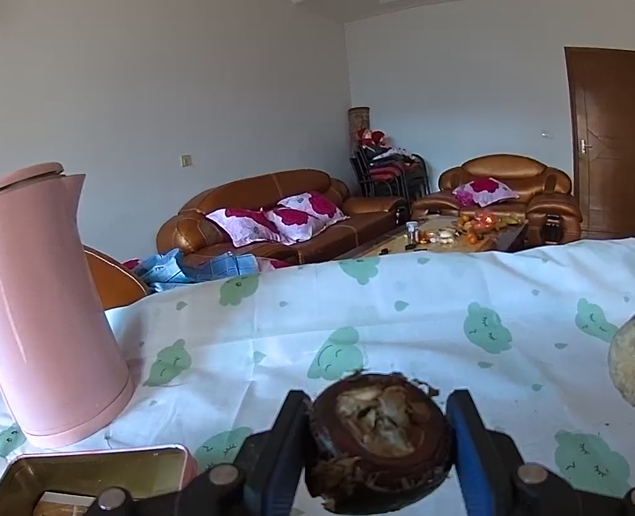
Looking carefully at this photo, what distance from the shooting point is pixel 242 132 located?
10.676 feet

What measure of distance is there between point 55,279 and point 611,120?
14.862ft

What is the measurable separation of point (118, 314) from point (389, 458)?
42.3 centimetres

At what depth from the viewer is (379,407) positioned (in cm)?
9.3

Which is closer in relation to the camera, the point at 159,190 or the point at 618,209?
the point at 159,190

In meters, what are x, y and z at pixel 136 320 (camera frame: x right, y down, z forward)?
(-0.211, 0.066, 0.409)

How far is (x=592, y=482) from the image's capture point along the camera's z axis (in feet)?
0.487

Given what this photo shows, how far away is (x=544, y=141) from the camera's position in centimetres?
349.1

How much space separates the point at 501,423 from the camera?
0.720 feet

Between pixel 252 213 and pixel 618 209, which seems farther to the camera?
pixel 618 209

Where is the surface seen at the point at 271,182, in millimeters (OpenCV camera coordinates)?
(-397, -633, 3211)

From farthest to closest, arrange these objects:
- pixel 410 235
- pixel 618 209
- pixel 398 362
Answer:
pixel 618 209, pixel 410 235, pixel 398 362

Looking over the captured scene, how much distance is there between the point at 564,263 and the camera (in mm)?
363

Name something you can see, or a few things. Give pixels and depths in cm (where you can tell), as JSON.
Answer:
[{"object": "gold tin", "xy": [91, 459], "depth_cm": 18.5}, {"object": "pink kettle", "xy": [34, 306]}, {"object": "dark brown round fruit", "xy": [380, 456], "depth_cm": 8.5}]

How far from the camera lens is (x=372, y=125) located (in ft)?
14.870

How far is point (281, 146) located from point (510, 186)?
2.218m

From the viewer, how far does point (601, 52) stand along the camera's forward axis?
9.443ft

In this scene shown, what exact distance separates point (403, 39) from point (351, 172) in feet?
5.813
